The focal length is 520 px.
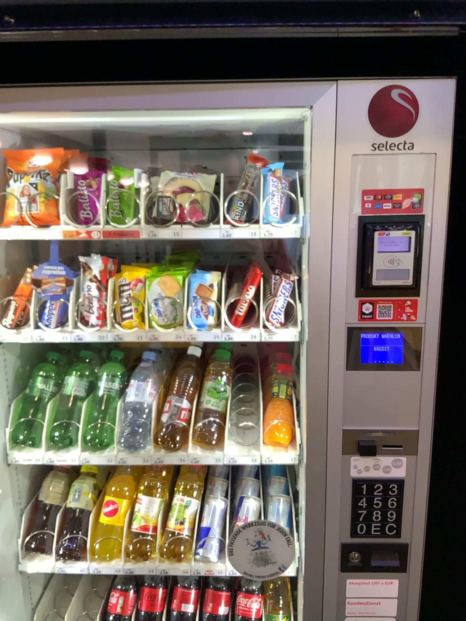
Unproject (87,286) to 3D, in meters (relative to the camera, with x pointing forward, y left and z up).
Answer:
(1.09, 0.30, 0.04)

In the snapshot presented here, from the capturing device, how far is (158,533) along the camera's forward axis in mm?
1250

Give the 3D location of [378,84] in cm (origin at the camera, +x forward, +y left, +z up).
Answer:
(81, -23, 34)

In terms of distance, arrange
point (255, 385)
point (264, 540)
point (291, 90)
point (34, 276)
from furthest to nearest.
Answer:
point (255, 385) → point (34, 276) → point (264, 540) → point (291, 90)

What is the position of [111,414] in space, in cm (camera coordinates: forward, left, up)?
(120, 28, -26)

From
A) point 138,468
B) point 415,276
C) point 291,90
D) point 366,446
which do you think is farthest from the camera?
point 138,468

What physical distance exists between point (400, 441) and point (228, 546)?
39cm

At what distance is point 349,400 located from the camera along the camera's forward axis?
2.99 feet

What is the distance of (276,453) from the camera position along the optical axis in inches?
44.1

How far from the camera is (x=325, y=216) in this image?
84 centimetres

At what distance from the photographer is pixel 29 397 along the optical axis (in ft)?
3.82

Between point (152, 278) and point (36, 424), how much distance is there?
414 mm

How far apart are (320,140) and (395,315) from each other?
1.02 ft

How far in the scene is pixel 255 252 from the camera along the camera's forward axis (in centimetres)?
125

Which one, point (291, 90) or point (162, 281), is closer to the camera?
point (291, 90)

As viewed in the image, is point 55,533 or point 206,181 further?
point 55,533

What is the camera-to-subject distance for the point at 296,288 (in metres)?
1.03

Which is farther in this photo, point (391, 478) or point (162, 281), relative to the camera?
point (162, 281)

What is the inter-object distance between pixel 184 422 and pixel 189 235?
414 mm

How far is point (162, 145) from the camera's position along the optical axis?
1.56 metres

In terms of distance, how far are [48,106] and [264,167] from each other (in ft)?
1.24

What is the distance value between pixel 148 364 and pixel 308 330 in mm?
563

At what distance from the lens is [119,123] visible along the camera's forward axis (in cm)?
103
